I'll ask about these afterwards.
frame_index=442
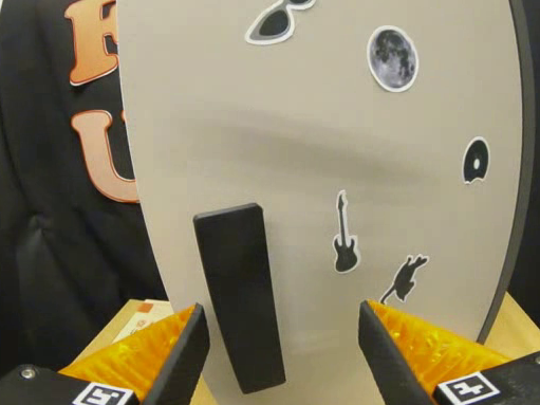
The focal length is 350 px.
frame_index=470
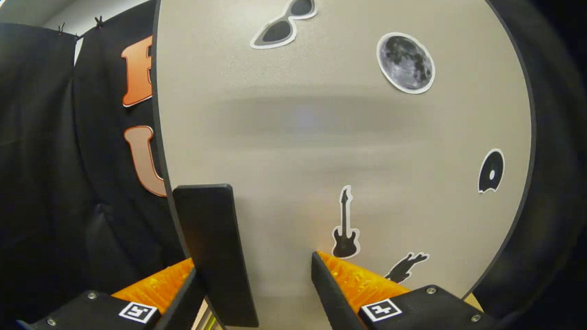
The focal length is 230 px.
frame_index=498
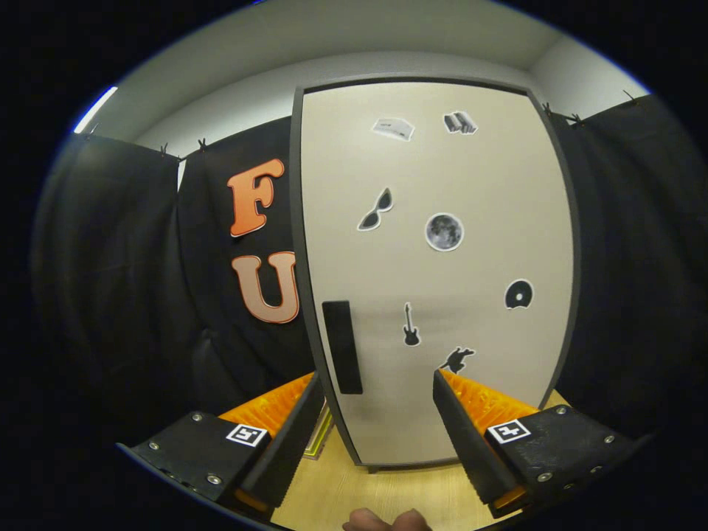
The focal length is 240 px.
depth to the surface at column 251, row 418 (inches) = 3.4
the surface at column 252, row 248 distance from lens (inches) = 41.6
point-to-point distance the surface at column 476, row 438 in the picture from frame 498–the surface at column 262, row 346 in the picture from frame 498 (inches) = 49.7
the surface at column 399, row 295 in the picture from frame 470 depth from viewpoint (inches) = 3.0
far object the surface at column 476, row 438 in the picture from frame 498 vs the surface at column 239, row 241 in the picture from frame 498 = surface at column 239, row 241 in the picture from frame 498
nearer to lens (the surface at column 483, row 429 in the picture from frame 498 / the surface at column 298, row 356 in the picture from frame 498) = surface at column 483, row 429 in the picture from frame 498
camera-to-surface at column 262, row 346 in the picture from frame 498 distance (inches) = 44.7
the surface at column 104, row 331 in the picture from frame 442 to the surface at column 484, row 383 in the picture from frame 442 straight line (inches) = 39.0
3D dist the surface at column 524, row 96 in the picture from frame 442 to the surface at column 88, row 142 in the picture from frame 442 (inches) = 40.1
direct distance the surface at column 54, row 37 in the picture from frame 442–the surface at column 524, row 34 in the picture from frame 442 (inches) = 45.4
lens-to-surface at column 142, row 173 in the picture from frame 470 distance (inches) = 27.0
